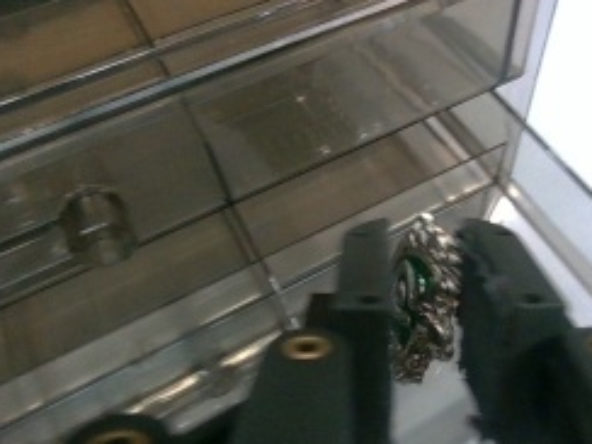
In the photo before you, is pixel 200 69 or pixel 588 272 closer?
pixel 200 69

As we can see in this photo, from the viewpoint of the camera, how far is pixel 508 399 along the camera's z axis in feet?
0.229

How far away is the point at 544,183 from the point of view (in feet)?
0.638

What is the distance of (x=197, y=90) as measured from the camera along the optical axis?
3.69 inches

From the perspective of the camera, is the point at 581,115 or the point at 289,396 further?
the point at 581,115

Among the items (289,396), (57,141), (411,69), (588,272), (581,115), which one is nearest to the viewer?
(289,396)

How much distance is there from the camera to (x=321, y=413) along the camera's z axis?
6.0 centimetres

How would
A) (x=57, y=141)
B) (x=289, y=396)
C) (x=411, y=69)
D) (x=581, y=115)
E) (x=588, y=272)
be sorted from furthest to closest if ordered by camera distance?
1. (x=581, y=115)
2. (x=588, y=272)
3. (x=411, y=69)
4. (x=57, y=141)
5. (x=289, y=396)

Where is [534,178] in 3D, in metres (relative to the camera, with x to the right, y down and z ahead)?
(0.094, -0.017, 0.196)

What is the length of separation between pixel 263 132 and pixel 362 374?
53 millimetres

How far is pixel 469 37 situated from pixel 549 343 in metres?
0.071

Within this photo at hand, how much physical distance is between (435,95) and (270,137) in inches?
1.63

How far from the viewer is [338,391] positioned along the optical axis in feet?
0.206

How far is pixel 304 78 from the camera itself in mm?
102

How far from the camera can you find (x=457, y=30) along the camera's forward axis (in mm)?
109

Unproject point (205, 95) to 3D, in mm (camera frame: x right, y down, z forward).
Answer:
(-15, -22, 95)

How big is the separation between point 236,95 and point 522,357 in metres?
0.065

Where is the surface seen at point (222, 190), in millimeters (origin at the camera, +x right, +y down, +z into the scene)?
(-15, -6, 112)

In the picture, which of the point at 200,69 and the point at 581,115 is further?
the point at 581,115

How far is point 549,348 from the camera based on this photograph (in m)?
0.069

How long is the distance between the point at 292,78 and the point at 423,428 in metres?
0.108

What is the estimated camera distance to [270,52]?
0.311ft

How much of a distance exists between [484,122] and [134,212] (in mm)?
91
